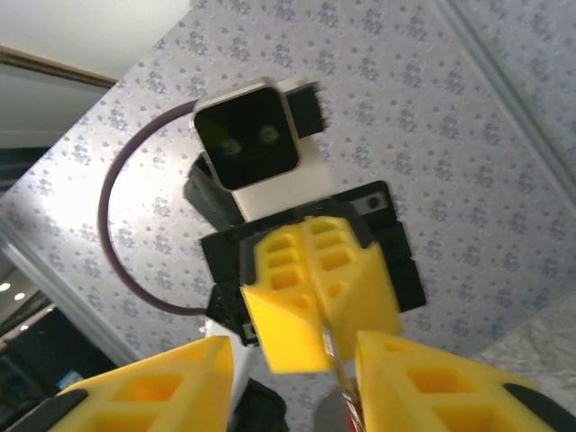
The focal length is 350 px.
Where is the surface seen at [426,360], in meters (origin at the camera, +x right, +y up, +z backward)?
(0.029, -0.030, -0.073)

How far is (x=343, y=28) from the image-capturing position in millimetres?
686

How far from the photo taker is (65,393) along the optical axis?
65 mm

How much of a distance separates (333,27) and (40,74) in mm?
2282

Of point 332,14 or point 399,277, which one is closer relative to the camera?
point 399,277

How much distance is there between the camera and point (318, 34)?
691 mm

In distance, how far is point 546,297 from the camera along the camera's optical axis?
2.564ft

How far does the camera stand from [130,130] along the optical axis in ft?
2.440

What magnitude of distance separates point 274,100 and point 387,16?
0.653 m

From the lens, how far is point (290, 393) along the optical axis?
0.858 m

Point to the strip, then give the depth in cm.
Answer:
(335,359), 10.0 cm

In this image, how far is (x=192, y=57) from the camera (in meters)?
0.709

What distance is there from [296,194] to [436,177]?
640mm

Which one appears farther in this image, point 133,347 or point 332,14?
point 133,347

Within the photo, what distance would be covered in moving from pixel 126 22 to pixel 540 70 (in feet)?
8.510

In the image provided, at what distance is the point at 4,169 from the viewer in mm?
2875

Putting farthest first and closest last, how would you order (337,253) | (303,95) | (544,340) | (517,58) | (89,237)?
(89,237) → (544,340) → (517,58) → (303,95) → (337,253)

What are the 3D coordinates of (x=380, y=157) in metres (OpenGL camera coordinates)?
(0.190, 0.122, -0.735)
